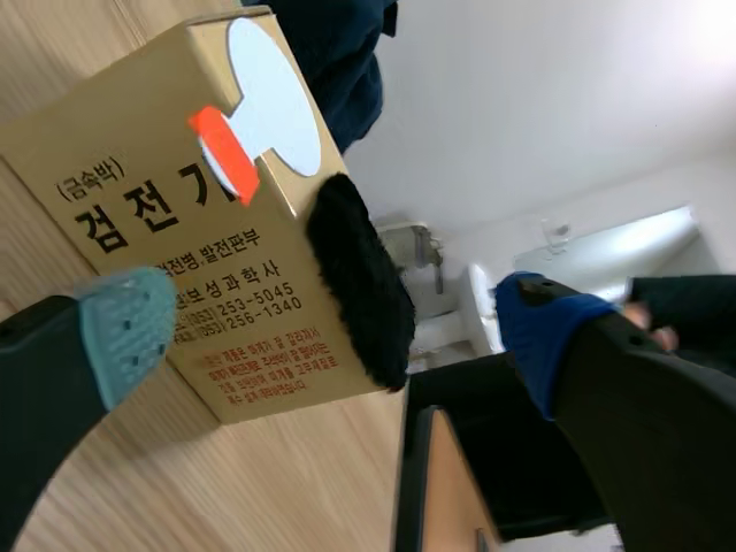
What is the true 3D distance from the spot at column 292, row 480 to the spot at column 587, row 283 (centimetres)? About 289.8 centimetres
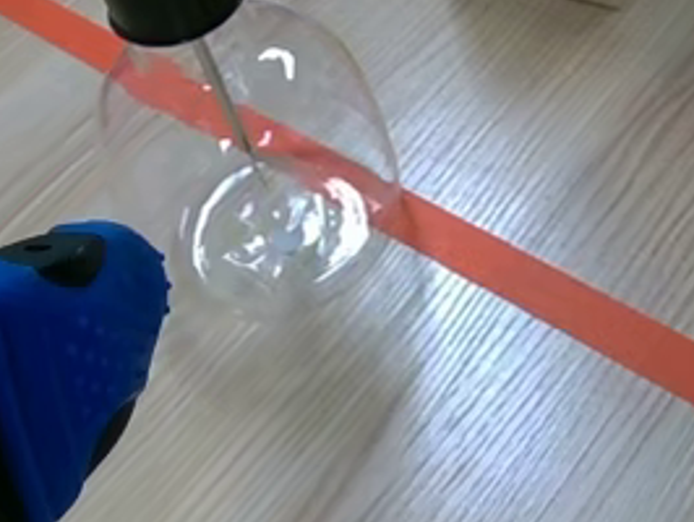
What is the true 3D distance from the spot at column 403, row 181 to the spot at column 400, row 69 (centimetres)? About 5.9 centimetres
